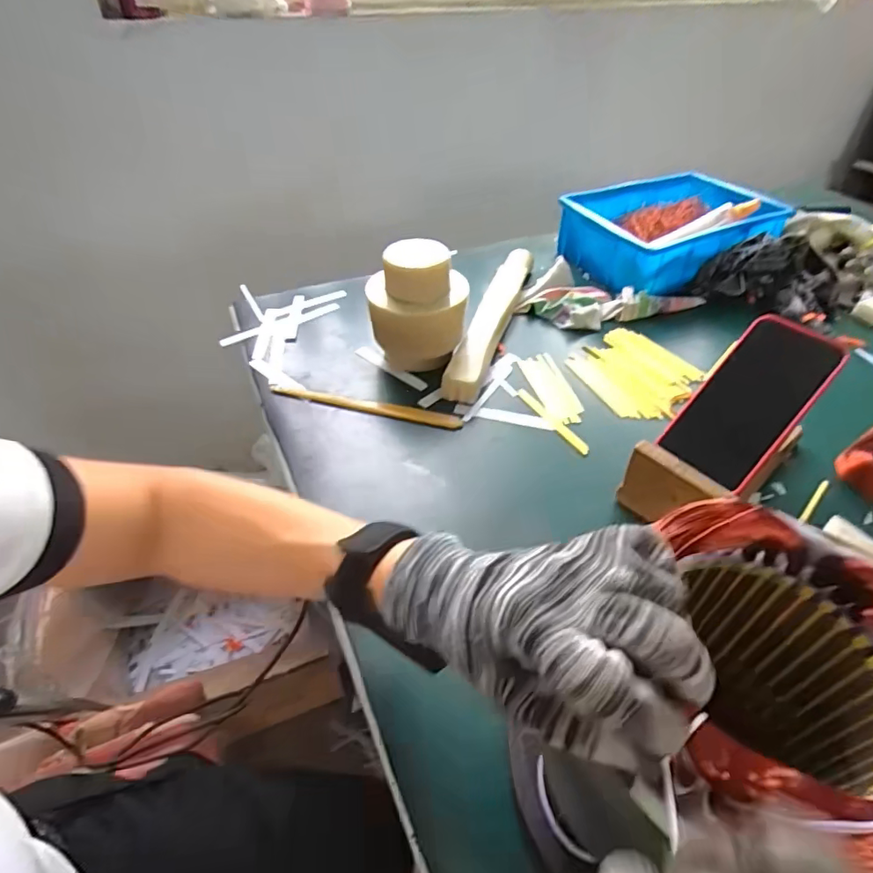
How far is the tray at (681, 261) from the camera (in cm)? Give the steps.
Opposite edges: (556, 252), (794, 212)
True span: about 36.6 cm
Apparent span = sqrt((794 - 556)^2 + (252 - 212)^2) = 241 px
Focal length: about 530 px
Depth = focal length * true span / apparent span = 530 * 36.6 / 241 = 80.5 cm
